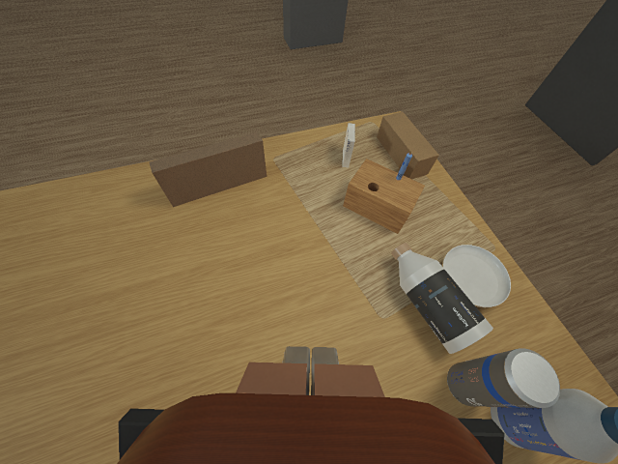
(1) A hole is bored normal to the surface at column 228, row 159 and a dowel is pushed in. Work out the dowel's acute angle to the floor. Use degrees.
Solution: 0
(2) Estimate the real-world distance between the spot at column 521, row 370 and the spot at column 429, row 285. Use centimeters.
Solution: 13.8
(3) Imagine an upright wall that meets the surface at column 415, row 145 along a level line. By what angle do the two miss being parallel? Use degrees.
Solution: 90
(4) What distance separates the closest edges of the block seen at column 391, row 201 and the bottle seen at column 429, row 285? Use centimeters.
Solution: 3.9
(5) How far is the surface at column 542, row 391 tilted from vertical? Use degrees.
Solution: 90
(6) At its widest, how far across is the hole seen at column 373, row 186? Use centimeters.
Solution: 1.9
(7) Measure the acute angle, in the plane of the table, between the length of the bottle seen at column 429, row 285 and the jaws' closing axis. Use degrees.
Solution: 60
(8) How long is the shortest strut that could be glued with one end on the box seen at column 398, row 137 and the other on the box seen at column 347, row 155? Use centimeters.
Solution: 7.6
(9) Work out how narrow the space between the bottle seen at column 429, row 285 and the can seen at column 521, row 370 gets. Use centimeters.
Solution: 1.6
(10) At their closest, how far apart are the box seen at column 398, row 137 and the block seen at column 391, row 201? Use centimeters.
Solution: 5.9
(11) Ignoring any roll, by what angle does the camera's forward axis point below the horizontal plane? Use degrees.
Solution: 59
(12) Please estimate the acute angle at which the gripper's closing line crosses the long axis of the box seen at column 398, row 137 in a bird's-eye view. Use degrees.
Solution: 67
